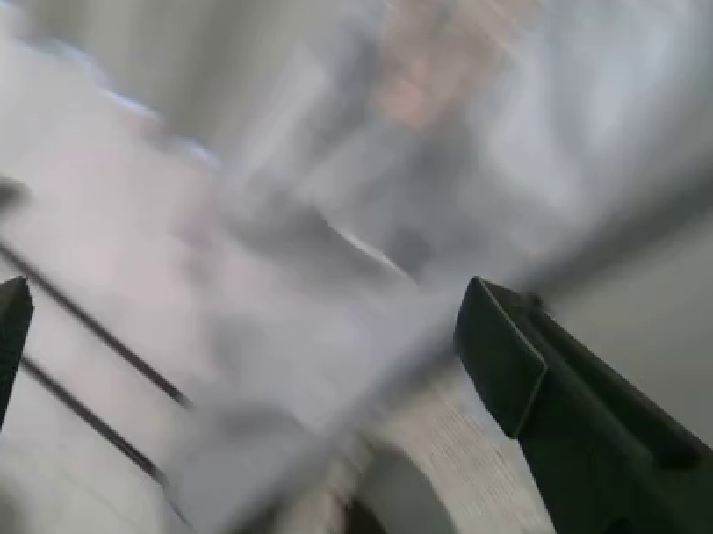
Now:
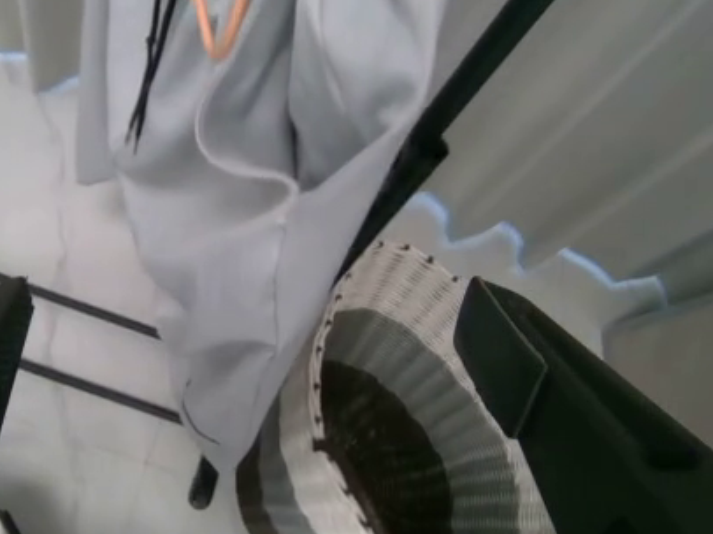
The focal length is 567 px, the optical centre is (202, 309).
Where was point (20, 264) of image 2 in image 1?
[82, 285]
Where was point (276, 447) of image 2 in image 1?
out of view
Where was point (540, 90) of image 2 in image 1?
[607, 296]
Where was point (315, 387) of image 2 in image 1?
[330, 491]
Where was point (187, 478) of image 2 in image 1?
out of view
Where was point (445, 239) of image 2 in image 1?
[473, 404]
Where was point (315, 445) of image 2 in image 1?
out of view
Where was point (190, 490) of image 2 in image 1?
out of view
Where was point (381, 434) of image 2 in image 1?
out of view
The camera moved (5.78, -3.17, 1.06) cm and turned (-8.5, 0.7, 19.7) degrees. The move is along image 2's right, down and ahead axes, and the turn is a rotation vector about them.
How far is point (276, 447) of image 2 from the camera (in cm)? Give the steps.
Same point in image 1: out of view, so can't triangulate
Estimated depth: about 77.0 cm
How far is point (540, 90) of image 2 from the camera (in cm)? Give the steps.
Same point in image 1: (607, 296)
Lens distortion: too large to triangulate
Estimated depth: about 104.0 cm
